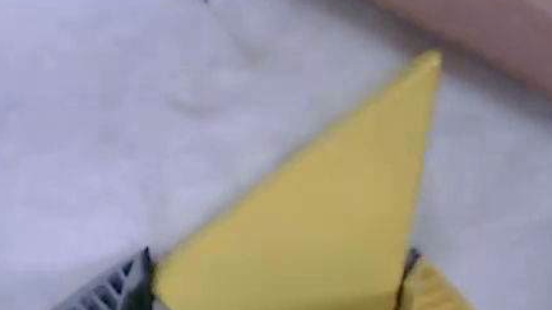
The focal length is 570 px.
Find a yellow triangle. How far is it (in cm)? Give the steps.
Position in the image: (286, 283)
Edges: (205, 229), (402, 268)
Size in the image = sqrt((402 - 205)^2 + (268 - 229)^2) = 201 px
True size: about 3.7 cm
Distance from the camera = focal length * true size / size in the image = 570 * 3.7 / 201 = 10.5 cm
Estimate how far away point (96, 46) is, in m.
0.100
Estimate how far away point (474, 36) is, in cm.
9.4
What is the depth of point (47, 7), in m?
0.098
